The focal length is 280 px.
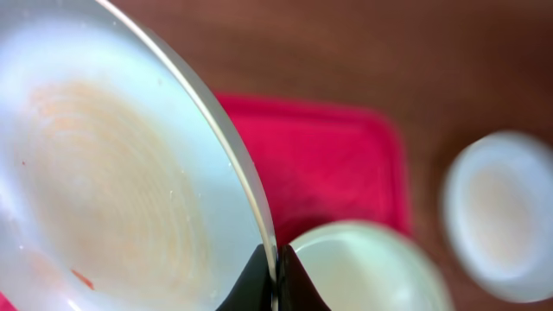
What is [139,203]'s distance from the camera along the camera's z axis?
0.355 ft

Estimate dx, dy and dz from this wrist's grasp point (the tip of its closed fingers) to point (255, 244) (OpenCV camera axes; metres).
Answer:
(-0.006, -0.004, 0.001)

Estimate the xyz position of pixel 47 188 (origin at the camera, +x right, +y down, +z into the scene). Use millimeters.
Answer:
(-97, 15, 118)

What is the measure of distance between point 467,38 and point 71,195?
48.0 cm

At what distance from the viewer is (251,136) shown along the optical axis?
0.905 feet

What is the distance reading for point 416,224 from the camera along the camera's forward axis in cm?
30.4

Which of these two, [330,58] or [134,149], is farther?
[330,58]

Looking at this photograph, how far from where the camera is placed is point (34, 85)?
0.339 feet

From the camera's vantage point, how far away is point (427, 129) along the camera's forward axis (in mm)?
336

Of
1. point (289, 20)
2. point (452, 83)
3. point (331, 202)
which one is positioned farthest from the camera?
point (452, 83)

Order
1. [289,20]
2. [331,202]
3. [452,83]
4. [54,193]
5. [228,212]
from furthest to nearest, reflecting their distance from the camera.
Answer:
[452,83] → [289,20] → [331,202] → [54,193] → [228,212]

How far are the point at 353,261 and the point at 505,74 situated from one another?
35.0cm

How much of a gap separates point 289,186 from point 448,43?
302 mm

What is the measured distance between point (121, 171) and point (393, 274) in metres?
0.271

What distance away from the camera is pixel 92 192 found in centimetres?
11.3

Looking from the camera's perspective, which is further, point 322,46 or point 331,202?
point 322,46

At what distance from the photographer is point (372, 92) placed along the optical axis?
32.7cm

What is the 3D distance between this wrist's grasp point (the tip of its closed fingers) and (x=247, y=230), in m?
0.013

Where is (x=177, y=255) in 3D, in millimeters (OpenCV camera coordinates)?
(-37, 39, 108)

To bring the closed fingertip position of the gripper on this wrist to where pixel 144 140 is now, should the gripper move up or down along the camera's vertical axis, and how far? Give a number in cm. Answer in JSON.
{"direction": "up", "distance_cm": 4.0}

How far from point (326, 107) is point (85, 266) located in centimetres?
24.2

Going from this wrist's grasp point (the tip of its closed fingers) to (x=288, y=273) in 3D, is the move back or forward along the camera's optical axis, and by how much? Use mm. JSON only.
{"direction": "back", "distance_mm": 24}

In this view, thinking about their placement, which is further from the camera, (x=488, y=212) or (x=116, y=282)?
(x=488, y=212)

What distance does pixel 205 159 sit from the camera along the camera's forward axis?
0.094 meters

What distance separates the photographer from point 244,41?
0.984 feet

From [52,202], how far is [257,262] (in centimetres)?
10.2

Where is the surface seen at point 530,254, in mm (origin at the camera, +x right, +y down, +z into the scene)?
(305, 118, 330)
